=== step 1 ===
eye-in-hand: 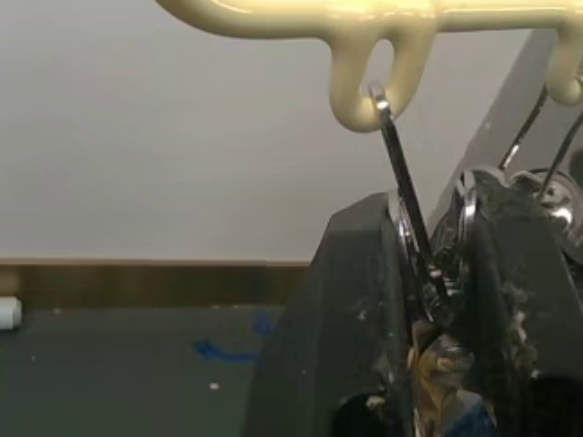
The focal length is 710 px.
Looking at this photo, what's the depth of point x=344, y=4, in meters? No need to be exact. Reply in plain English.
About 0.09 metres.
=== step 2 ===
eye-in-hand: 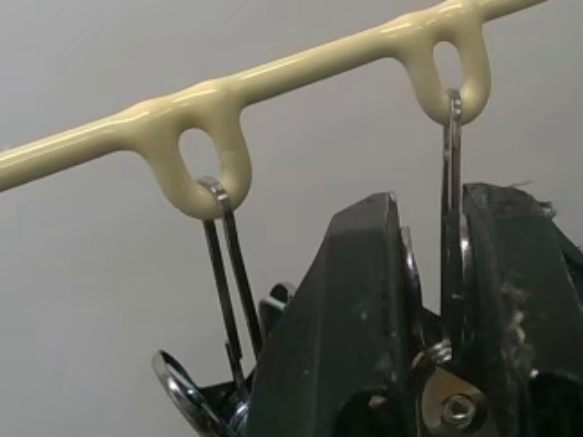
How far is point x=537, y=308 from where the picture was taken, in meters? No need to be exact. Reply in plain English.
Somewhere near 0.07 metres.
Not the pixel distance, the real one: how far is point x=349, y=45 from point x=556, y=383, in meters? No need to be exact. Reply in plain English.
It comes to 0.07 metres.
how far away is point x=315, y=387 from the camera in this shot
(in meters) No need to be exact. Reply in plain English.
Roughly 0.07 metres.
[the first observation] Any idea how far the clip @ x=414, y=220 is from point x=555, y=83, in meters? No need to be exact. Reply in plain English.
approx 0.04 metres
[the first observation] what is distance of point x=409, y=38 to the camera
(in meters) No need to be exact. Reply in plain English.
Roughly 0.09 metres.
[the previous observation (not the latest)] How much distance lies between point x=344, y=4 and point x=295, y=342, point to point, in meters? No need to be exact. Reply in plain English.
~0.04 metres
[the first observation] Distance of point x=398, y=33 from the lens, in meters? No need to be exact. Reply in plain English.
Looks like 0.09 metres.
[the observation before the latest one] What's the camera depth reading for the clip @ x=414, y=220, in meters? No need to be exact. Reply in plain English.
I'd say 0.10 metres.
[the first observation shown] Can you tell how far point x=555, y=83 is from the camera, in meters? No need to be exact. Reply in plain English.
Its depth is about 0.12 metres.
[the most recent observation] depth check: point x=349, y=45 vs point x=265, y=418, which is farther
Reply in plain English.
That would be point x=349, y=45.
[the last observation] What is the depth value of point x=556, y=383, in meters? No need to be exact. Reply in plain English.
Its depth is about 0.06 metres.
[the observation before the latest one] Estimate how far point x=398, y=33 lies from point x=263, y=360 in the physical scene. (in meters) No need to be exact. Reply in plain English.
0.05 metres or so.
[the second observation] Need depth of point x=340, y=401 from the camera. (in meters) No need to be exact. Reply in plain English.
0.07 metres from the camera.
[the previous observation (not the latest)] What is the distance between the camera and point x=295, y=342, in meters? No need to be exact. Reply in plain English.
The depth is 0.07 metres.
